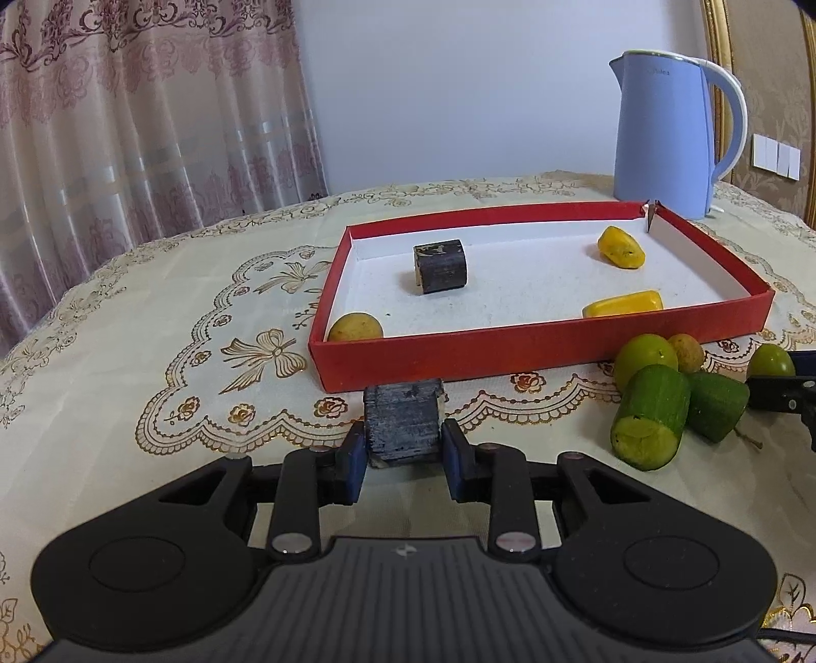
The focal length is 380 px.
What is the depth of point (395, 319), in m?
0.262
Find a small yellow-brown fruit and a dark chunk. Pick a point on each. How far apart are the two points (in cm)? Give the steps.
Small yellow-brown fruit: at (355, 325), depth ≈ 21.1 cm
Dark chunk: at (440, 265), depth ≈ 26.2 cm
Offset across the image ≈ 6.8 cm
Depth offset = 26.2 − 21.1 = 5.1 cm
Distance = √(offset across the image² + depth offset²) = √(6.8² + 5.1²) = 8.5 cm
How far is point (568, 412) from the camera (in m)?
0.177
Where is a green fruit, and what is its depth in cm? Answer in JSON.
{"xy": [647, 348], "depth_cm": 15.9}
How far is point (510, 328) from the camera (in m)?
0.182
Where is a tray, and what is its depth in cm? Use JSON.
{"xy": [536, 265], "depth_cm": 30.1}
